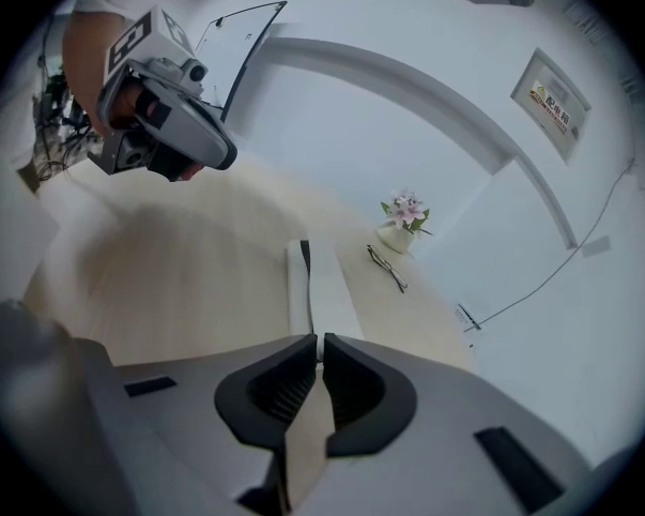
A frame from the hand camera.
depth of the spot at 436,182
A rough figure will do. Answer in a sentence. Its depth is about 29 in.
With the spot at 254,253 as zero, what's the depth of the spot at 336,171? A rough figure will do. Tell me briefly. 30 in behind.
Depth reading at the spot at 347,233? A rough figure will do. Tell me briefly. Approximately 15 in.
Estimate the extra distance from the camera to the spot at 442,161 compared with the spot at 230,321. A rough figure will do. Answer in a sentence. My estimate is 22 in.
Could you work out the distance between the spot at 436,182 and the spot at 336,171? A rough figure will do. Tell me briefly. Best guess: 24 in.
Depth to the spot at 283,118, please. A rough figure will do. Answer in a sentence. That's 37 in.
